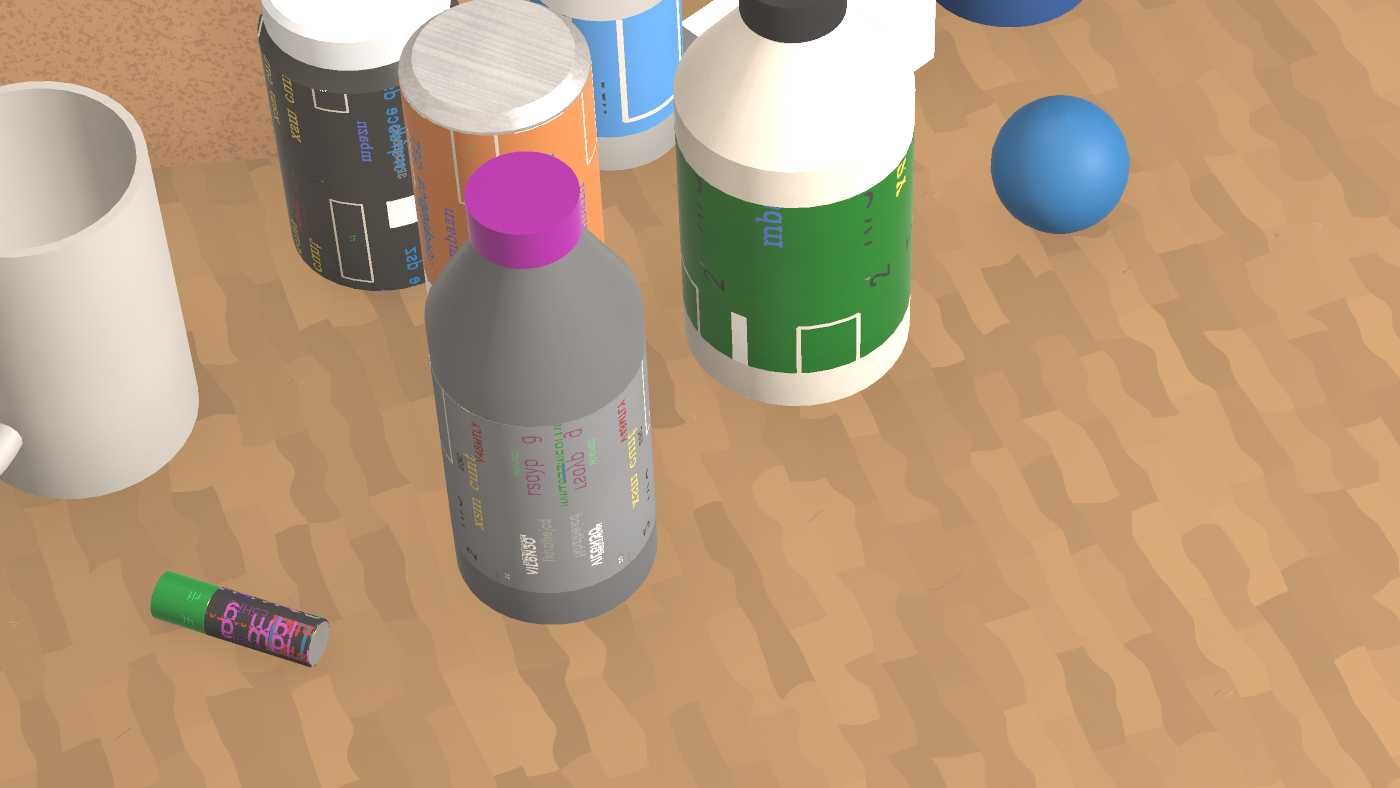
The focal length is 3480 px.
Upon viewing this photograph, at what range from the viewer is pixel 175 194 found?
1.109 metres

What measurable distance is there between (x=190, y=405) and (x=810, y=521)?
0.189 metres

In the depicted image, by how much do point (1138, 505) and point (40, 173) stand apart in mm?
335

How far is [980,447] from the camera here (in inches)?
40.57

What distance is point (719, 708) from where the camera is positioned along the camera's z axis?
972mm

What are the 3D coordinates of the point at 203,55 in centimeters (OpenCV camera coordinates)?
(-15.4, -10.5, 108.2)

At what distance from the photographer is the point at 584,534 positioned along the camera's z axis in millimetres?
964

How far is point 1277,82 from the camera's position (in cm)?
112.7

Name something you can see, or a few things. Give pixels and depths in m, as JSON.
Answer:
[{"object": "bottle", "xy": [542, 400], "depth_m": 0.918}]

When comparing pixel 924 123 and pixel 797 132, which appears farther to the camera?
pixel 924 123

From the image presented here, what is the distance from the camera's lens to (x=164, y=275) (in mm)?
998

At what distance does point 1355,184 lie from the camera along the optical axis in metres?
1.096

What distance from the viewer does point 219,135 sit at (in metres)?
1.109

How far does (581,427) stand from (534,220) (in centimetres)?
6.6

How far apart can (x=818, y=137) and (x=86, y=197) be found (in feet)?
0.727

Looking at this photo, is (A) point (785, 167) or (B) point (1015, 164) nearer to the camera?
(A) point (785, 167)

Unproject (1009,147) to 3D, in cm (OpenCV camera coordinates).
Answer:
(9.5, -7.5, 106.3)

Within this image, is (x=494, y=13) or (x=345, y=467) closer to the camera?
(x=494, y=13)
